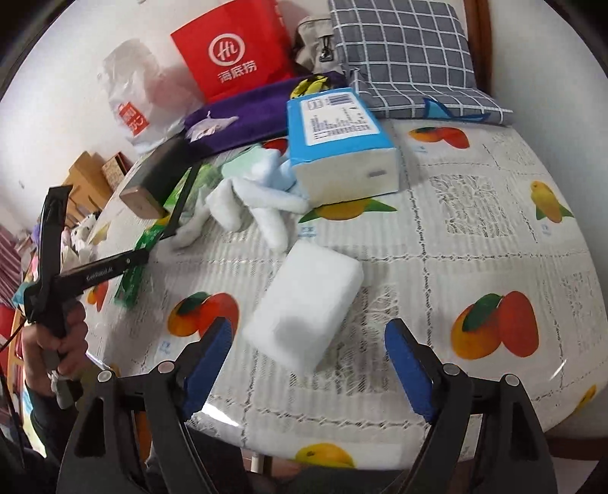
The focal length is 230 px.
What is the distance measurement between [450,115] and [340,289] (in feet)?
1.02

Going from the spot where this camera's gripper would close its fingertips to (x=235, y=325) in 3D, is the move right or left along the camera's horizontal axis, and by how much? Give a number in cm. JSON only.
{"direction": "left", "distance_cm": 6.1}

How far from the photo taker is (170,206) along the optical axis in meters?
0.27

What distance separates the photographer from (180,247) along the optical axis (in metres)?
0.24

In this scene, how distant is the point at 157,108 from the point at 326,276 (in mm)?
570

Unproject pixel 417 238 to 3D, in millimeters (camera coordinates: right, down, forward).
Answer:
(89, -17, 177)

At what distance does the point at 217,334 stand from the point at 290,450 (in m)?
0.10

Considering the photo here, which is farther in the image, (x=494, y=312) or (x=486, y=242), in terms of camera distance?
(x=486, y=242)

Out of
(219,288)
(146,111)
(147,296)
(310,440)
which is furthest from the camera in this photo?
(146,111)

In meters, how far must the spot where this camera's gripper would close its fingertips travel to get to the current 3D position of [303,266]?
0.04

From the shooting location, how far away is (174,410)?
4.9cm

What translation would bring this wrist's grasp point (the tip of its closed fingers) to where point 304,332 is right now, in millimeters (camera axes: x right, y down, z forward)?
(-4, 8, 7)

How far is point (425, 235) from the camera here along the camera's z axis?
176mm

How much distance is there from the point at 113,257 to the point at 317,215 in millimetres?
219

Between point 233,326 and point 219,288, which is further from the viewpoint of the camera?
point 219,288

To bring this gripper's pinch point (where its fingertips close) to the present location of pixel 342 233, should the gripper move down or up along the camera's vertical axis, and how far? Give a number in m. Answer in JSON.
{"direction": "up", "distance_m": 0.057}

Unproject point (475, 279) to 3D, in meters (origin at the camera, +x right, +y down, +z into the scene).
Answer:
(0.127, 0.016, 0.147)

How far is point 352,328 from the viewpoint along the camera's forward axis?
0.16m

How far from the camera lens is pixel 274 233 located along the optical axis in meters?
0.20

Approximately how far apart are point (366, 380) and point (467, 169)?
0.769ft

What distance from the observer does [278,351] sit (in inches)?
5.30

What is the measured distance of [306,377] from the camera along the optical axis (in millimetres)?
146

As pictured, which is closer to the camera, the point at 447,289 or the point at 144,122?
the point at 447,289

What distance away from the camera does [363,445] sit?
112mm

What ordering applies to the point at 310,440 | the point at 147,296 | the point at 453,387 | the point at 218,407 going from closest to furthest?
the point at 453,387, the point at 310,440, the point at 218,407, the point at 147,296

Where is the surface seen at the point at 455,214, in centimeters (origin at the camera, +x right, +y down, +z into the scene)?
(13.2, -4.0, 17.8)

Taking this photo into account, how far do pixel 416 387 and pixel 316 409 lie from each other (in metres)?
0.09
